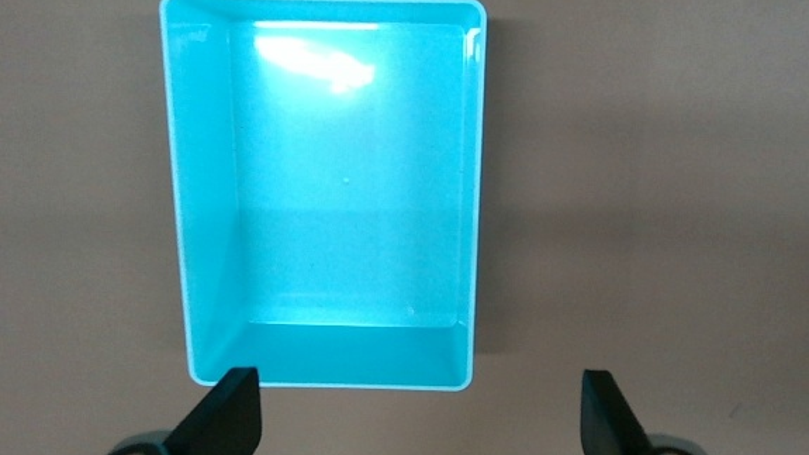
[INFO] claw tip to the blue container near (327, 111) distance (cm): 40
